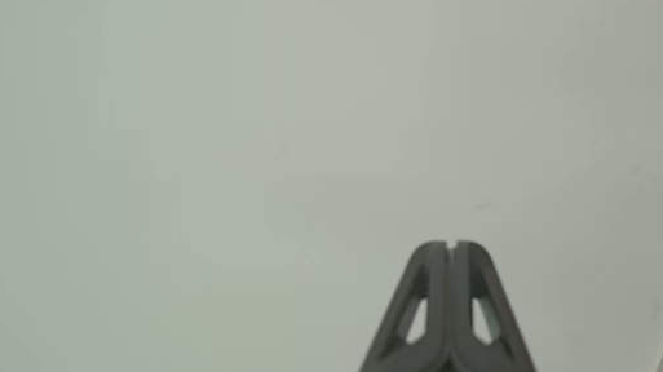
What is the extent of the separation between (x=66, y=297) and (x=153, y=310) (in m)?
0.11

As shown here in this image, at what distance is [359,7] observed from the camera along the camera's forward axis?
653 mm

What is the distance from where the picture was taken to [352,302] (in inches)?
33.18

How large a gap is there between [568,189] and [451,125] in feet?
0.54

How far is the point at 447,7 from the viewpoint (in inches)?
25.22

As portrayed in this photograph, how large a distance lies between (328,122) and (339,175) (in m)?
0.07

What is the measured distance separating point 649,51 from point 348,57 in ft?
1.05

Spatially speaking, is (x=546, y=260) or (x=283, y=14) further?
(x=546, y=260)

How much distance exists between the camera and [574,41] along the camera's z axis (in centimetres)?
64.0

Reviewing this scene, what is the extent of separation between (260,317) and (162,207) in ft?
0.64

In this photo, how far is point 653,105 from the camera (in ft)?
2.17

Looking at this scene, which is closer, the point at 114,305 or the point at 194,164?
the point at 194,164

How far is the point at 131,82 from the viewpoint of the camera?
2.369 feet

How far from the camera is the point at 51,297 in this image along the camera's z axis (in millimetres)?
882

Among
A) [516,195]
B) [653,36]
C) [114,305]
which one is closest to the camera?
[653,36]

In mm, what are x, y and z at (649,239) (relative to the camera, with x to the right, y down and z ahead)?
(400, 67, 747)

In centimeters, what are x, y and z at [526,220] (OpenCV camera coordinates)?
(23.7, 4.1, 75.3)

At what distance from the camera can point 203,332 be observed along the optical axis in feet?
2.93

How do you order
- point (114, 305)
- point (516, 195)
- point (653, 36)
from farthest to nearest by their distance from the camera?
point (114, 305)
point (516, 195)
point (653, 36)

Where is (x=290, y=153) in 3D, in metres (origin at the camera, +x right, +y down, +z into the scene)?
(-0.046, -0.037, 0.745)

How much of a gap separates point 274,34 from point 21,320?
0.53m

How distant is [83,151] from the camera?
77.0 cm

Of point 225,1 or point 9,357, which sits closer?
point 225,1
